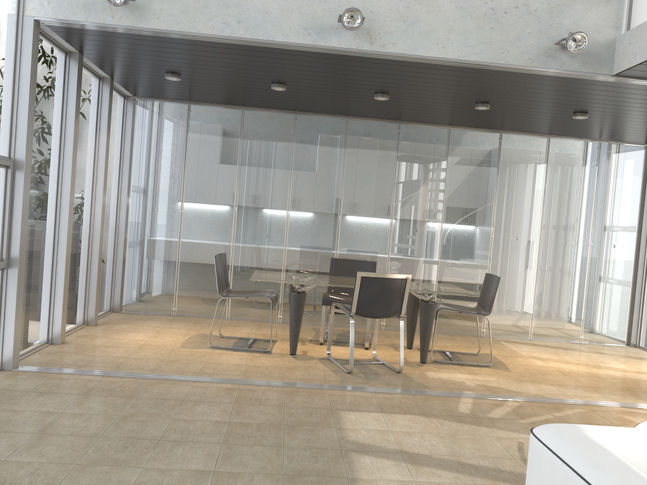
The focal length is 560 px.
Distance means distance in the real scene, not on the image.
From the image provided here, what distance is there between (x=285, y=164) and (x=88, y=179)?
2.34m

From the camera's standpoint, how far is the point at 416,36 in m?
4.40

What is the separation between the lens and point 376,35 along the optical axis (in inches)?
173

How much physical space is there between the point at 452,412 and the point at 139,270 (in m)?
4.48

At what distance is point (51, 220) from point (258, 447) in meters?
3.12

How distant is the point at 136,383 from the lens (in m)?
4.24

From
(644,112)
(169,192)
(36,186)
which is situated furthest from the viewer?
(169,192)

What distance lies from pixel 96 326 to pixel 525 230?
5.39 m

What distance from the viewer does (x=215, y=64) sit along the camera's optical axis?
16.8 feet

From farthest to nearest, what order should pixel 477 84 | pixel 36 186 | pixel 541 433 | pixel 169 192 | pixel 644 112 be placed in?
pixel 169 192, pixel 644 112, pixel 477 84, pixel 36 186, pixel 541 433

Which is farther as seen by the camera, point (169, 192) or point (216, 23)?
point (169, 192)

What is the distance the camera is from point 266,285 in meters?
7.15

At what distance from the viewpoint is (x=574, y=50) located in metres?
4.32

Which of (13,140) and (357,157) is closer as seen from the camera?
(13,140)

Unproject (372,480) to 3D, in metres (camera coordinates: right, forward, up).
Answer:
(0.26, 2.93, -1.25)

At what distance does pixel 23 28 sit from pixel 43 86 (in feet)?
1.95

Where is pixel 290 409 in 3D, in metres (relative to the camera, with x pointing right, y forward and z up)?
(-0.23, 3.93, -1.17)

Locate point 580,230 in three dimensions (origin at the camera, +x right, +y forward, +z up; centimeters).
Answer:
(338, 738, 16)

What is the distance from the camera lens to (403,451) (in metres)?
3.34

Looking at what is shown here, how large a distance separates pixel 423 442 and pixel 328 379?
137 centimetres

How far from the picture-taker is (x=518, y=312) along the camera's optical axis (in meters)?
7.40

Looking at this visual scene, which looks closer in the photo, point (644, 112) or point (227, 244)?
point (644, 112)

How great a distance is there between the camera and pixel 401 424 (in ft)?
12.5
